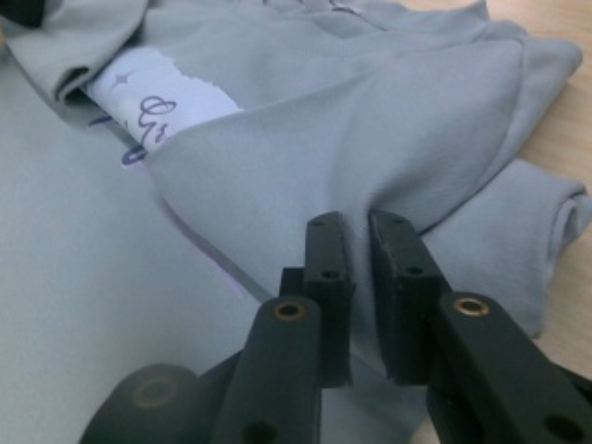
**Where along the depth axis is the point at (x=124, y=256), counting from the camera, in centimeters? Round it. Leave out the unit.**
16

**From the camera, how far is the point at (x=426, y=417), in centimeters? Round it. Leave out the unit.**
9

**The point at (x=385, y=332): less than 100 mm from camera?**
Yes

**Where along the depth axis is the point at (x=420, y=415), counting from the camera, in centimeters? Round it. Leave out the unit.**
9

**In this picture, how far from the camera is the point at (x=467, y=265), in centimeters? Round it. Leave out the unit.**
9

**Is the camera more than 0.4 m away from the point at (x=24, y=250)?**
No

